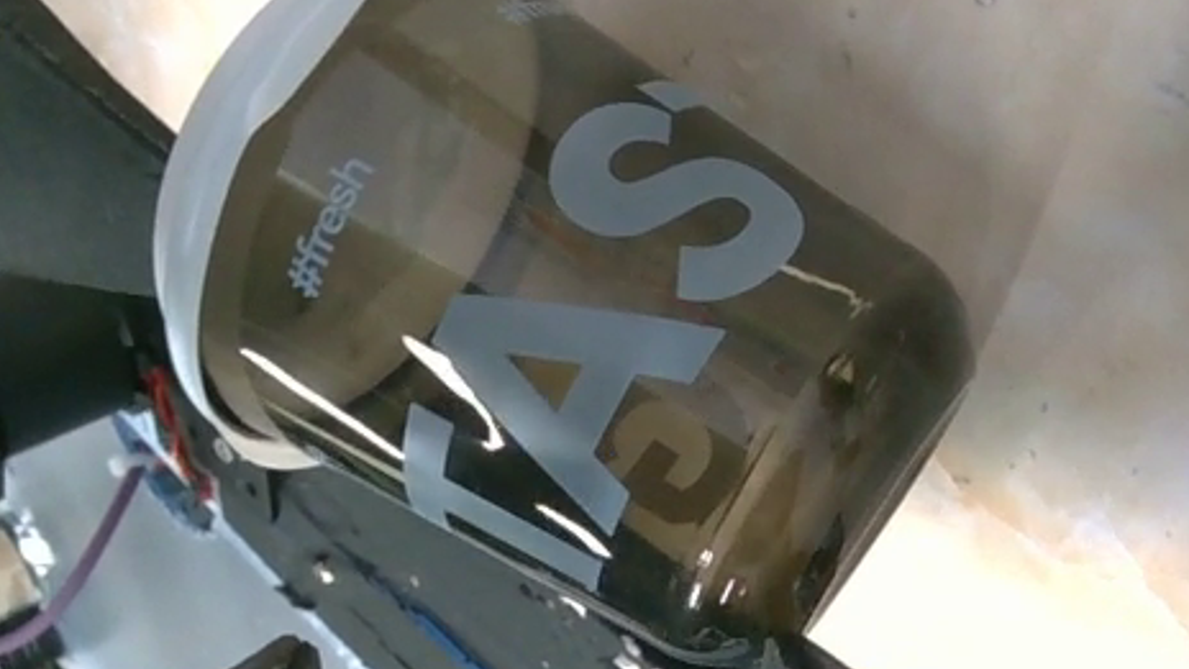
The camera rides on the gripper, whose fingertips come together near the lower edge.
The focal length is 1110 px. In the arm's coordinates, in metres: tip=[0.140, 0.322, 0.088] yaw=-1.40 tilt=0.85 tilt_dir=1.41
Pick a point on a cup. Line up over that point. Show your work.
Cup: at (526, 303)
Spot straight below the gripper: (866, 450)
Gap right in the image ≈ -0.011 m
Gap up in the image ≈ 0.046 m
Image right, in the arm's axes = (cos(yaw), sin(yaw)) = (cos(-1.40), sin(-1.40)) = (0.170, -0.985)
Image up, in the arm's axes = (-sin(yaw), cos(yaw)) = (0.985, 0.170)
Move = gap right × image right + gap up × image up = -0.011 × (0.170, -0.985) + 0.046 × (0.985, 0.170) = (0.043, 0.019) m
New position = tip + move = (0.140, 0.322) + (0.043, 0.019) = (0.183, 0.341) m
Length of the move = √(0.043² + 0.019²) = 0.047 m
Lined up already (within 0.02 m)? 0.047 ≥ 0.02, so no
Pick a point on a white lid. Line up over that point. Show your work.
White lid: at (293, 29)
Spot straight below the gripper: (866, 450)
Gap right in the image ≈ -0.052 m
Gap up in the image ≈ 0.071 m
Image right, in the arm's axes = (cos(yaw), sin(yaw)) = (cos(-1.40), sin(-1.40)) = (0.170, -0.985)
Image up, in the arm's axes = (-sin(yaw), cos(yaw)) = (0.985, 0.170)
Move = gap right × image right + gap up × image up = -0.052 × (0.170, -0.985) + 0.071 × (0.985, 0.170) = (0.061, 0.063) m
New position = tip + move = (0.140, 0.322) + (0.061, 0.063) = (0.201, 0.385) m
Length of the move = √(0.061² + 0.063²) = 0.088 m
Lined up already (within 0.02 m)? 0.088 ≥ 0.02, so no
